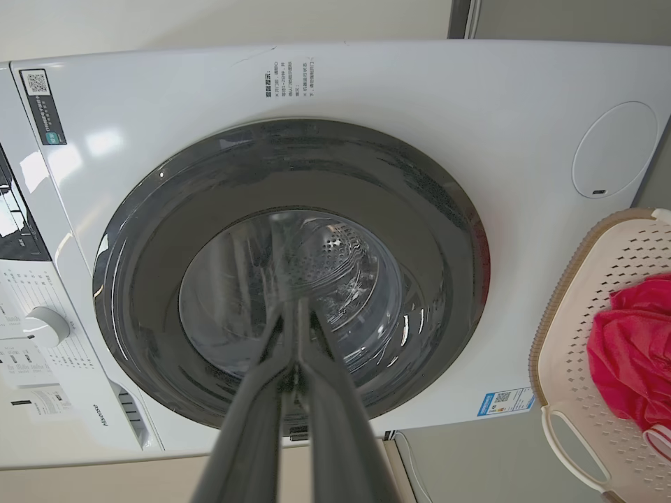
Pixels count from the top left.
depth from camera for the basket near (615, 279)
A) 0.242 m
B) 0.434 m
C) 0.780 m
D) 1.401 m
B

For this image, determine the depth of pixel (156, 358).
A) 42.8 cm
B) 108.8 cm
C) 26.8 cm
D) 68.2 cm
A

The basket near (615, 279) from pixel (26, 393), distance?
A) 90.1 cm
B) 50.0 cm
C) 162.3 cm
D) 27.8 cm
A

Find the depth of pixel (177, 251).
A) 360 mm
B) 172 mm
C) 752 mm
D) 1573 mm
A

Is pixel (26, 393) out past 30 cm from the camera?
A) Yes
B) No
A

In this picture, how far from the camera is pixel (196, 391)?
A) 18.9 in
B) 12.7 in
A

